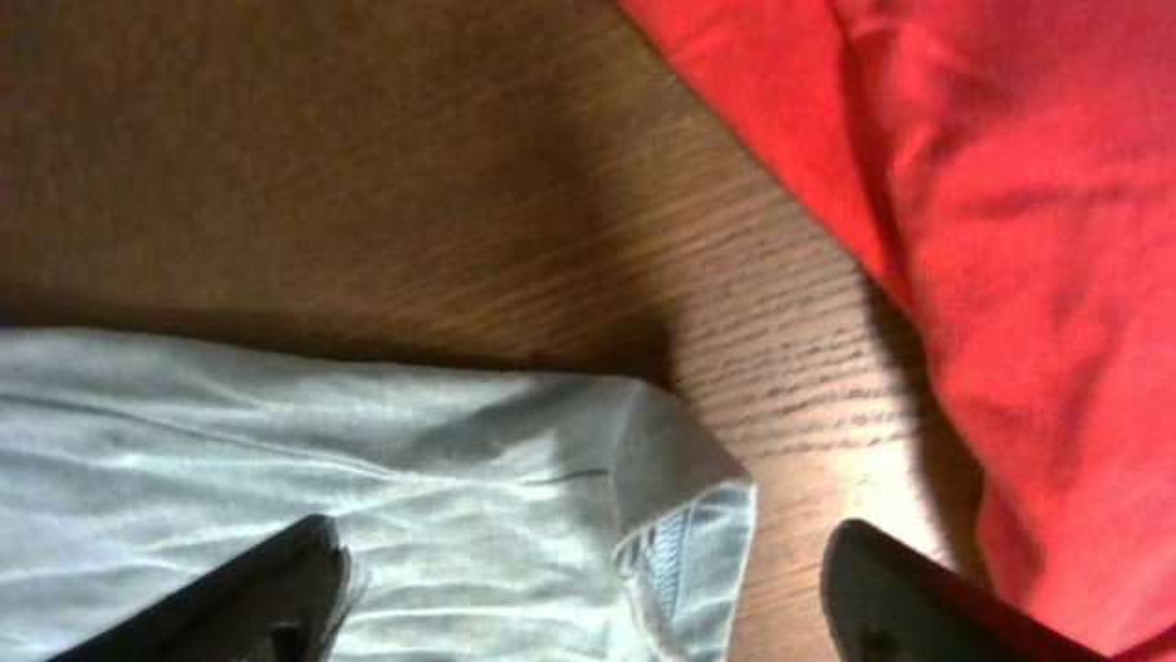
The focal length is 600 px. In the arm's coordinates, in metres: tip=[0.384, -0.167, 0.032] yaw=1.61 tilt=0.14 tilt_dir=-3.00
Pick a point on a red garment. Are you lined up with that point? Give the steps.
Red garment: pixel (961, 122)
Where the gripper would land: (585, 436)
Offset right in the picture ≈ 0.062 m
Offset up in the picture ≈ 0.066 m
Picture right, in the arm's axes = (cos(yaw), sin(yaw)) = (cos(1.61), sin(1.61)) = (-0.039, 0.999)
Picture up, in the arm's axes = (-sin(yaw), cos(yaw)) = (-0.999, -0.039)
Move = offset right * picture right + offset up * picture up = 0.062 * (-0.039, 0.999) + 0.066 * (-0.999, -0.039) = (-0.068, 0.059) m
Goal = tip + move = (0.384, -0.167) + (-0.068, 0.059) = (0.316, -0.108) m
Length of the move = sqrt((-0.068)^2 + 0.059^2) = 0.090 m
Lined up (within 0.02 m)? 0.090 >= 0.02, so no
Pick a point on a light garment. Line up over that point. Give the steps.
Light garment: pixel (537, 497)
Where the gripper would land: (585, 436)
Offset right in the picture ≈ -0.012 m
Offset up in the picture ≈ -0.017 m
Picture right, in the arm's axes = (cos(yaw), sin(yaw)) = (cos(1.61), sin(1.61)) = (-0.039, 0.999)
Picture up, in the arm's axes = (-sin(yaw), cos(yaw)) = (-0.999, -0.039)
Move = offset right * picture right + offset up * picture up = -0.012 * (-0.039, 0.999) + (-0.017) * (-0.999, -0.039) = (0.017, -0.011) m
Goal = tip + move = (0.384, -0.167) + (0.017, -0.011) = (0.401, -0.178) m
Length of the move = sqrt(0.017^2 + (-0.011)^2) = 0.02025 m
Lined up already (within 0.02 m)? 0.02025 >= 0.02, so no
